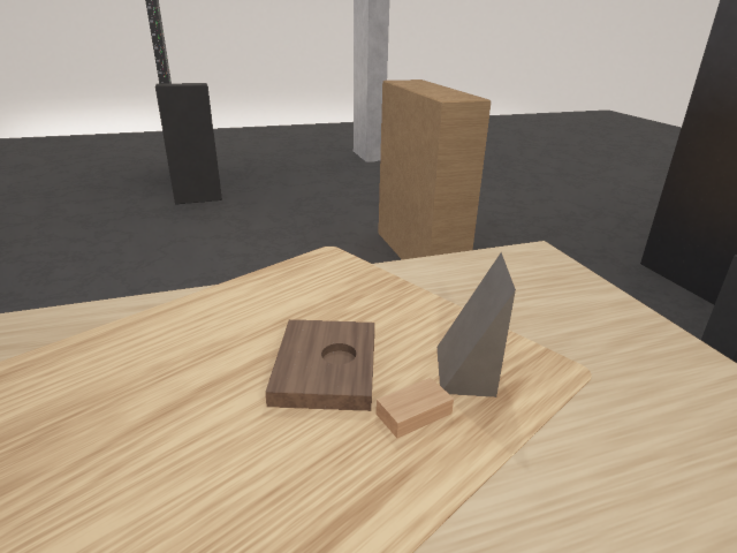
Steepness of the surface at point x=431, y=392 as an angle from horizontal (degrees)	0
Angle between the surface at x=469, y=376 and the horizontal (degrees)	90
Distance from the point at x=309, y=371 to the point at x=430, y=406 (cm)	10
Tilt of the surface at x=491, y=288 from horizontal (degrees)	66
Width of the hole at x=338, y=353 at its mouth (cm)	3
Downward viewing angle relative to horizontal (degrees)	28
